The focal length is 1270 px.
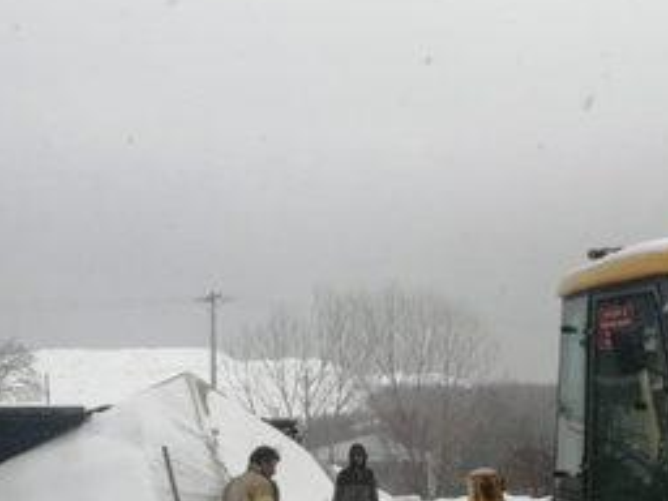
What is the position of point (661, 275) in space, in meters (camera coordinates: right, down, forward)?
(1.44, 0.11, 5.56)

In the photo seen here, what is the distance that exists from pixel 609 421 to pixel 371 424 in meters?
48.8

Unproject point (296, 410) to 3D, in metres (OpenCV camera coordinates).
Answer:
(-1.62, 6.92, 54.78)

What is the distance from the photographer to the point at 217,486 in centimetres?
1538

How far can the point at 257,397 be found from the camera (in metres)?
56.7

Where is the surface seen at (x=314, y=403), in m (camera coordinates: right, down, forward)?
(-0.83, 6.53, 54.36)

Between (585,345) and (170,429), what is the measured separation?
10438 mm

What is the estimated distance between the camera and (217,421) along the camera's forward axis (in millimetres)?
17608

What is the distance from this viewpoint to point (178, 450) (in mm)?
15623

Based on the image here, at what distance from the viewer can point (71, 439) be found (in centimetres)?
1519

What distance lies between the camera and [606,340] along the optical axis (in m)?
6.04

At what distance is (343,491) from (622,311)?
22.9 feet

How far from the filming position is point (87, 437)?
15210 mm

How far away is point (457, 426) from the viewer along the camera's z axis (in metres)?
51.6

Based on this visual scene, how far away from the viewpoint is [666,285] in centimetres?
553
